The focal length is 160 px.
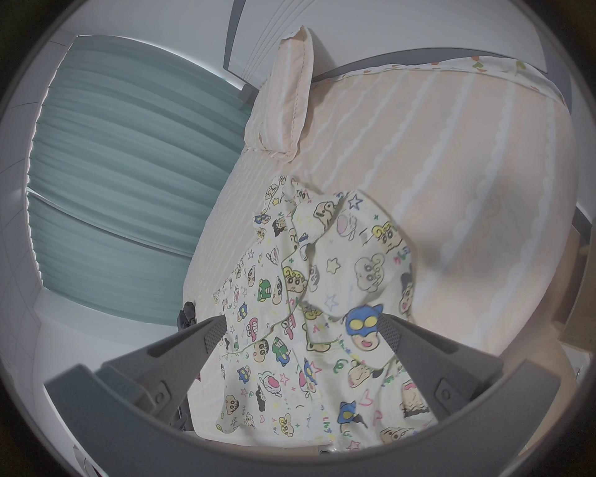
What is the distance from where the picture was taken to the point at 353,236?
216 millimetres

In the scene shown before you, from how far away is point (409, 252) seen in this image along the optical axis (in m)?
0.15

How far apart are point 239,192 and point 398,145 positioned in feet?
2.26

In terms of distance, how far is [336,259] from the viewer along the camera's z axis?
222 millimetres

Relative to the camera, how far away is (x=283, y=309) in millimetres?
269

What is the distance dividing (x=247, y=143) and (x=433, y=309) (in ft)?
3.26

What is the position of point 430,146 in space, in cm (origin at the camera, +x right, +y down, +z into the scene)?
(18.8, -13.0, 16.5)

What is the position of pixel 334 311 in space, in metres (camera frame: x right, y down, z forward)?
(0.051, 0.098, 0.203)

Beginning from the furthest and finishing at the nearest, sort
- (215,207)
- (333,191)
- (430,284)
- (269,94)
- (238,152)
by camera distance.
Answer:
(238,152), (215,207), (269,94), (333,191), (430,284)

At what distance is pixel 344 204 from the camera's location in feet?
0.78

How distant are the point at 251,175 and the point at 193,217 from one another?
3.827 feet

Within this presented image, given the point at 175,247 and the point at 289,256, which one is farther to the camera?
the point at 175,247

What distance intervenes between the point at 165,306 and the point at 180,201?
1.67m

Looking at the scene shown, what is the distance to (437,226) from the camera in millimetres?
145

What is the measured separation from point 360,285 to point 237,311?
358mm

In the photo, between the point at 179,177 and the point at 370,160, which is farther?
the point at 179,177

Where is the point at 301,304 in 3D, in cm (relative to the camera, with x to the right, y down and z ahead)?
(0.7, 10.4, 24.3)

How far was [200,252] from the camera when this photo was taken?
3.563 feet

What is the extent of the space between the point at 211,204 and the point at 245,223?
120.3 centimetres

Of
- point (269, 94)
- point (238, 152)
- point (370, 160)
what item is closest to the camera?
point (370, 160)

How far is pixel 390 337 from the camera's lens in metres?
0.07

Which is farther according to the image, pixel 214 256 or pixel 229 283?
pixel 214 256

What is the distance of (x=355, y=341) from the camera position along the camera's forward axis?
143 mm
